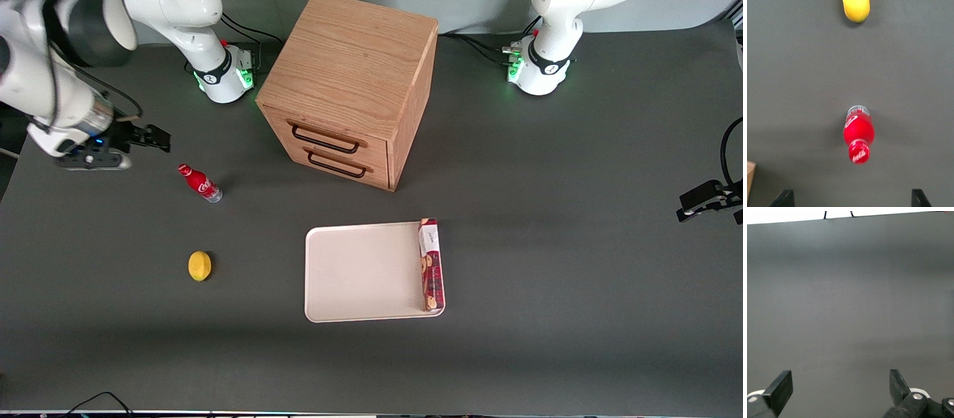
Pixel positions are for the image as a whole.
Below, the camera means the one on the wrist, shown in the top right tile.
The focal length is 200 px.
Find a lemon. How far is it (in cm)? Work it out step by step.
Position in the image: (857, 9)
Endpoints: (844, 11), (869, 11)
Span in the image = 869 - 844 = 25 px
Physical span ≈ 4.4 cm
Depth = focal length · physical span / span in the image = 200 · 4.4 / 25 = 35.2 cm
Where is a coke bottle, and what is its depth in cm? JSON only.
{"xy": [859, 134], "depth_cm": 29.1}
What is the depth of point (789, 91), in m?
0.406
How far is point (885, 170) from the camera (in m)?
0.466
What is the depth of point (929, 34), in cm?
39.0
